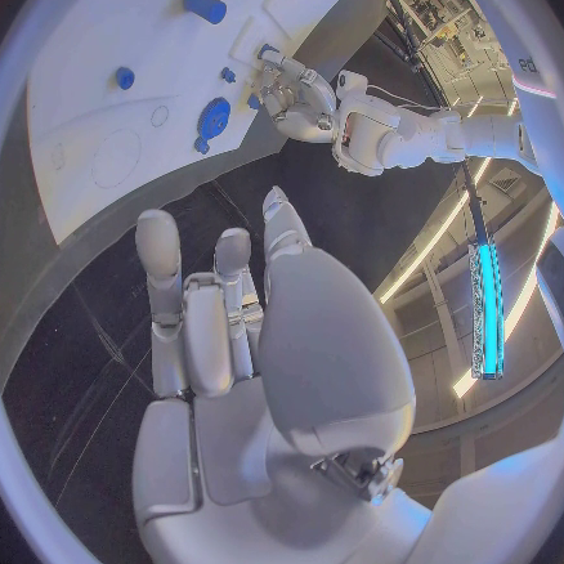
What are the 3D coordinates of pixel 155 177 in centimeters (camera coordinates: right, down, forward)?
(-19.3, -12.4, 20.2)

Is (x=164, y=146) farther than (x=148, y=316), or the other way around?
(x=148, y=316)

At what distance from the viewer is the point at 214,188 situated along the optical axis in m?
0.772

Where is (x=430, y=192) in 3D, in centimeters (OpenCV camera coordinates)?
(118.0, -55.3, 100.0)

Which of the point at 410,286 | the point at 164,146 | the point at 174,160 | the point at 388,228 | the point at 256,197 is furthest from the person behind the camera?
the point at 410,286

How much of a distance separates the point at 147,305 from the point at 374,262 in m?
1.434

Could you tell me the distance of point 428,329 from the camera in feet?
7.179

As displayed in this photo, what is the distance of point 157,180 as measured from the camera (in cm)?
22.3

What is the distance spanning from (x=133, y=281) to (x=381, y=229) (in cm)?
150.1

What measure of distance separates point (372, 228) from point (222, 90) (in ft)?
3.949

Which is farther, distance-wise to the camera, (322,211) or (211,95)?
(322,211)

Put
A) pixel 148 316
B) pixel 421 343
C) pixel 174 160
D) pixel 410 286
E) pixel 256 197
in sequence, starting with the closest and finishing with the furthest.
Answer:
pixel 174 160 < pixel 148 316 < pixel 256 197 < pixel 421 343 < pixel 410 286

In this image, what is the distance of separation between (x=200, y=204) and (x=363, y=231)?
1.052m

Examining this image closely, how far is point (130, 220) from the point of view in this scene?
21.6cm

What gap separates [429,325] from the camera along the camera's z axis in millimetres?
2127

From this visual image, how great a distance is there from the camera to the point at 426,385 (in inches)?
77.41

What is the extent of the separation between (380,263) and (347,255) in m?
0.301

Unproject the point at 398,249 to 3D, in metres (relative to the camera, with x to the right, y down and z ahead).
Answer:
(0.921, -0.199, 1.182)

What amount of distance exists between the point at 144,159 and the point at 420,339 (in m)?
3.309

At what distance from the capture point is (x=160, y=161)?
0.191 meters

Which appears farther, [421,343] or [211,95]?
[421,343]

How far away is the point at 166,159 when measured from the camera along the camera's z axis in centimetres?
19.9

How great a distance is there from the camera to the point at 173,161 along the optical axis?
217 millimetres
